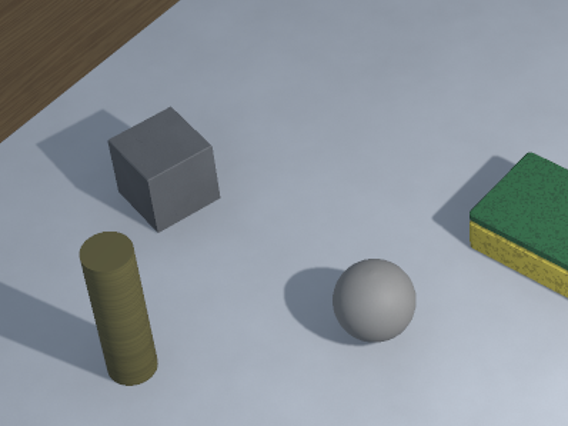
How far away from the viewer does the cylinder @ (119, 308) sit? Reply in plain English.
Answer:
Roughly 88.1 cm from the viewpoint.
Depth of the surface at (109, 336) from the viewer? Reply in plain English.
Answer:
That's 89.8 cm.
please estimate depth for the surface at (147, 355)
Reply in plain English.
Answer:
Estimated at 91.5 cm.
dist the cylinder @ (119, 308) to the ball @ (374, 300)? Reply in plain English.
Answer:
Straight line: 12.7 cm.
